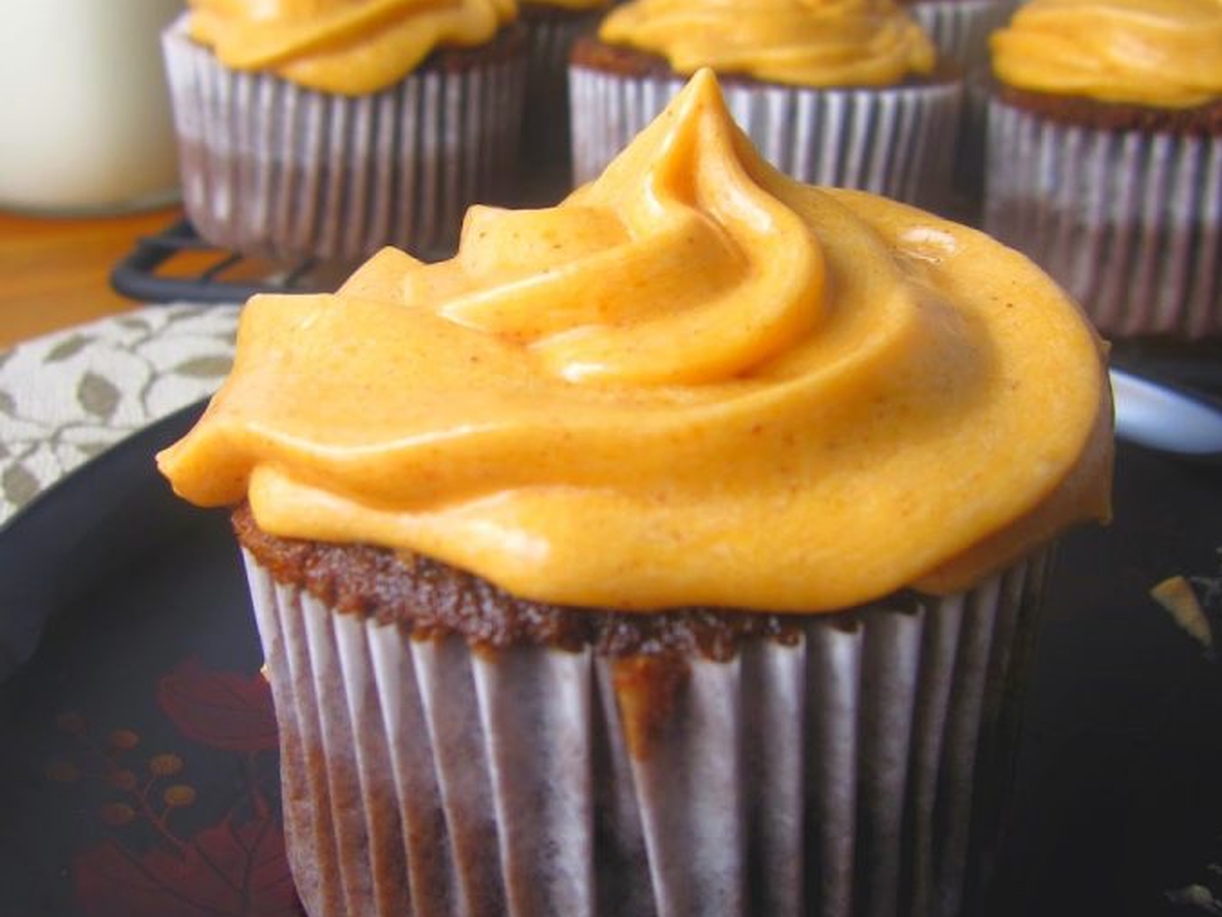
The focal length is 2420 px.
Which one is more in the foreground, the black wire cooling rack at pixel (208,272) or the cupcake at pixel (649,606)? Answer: The cupcake
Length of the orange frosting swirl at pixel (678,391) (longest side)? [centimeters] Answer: Approximately 7.3cm
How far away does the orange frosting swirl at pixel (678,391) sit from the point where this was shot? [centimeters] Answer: Approximately 18.9cm
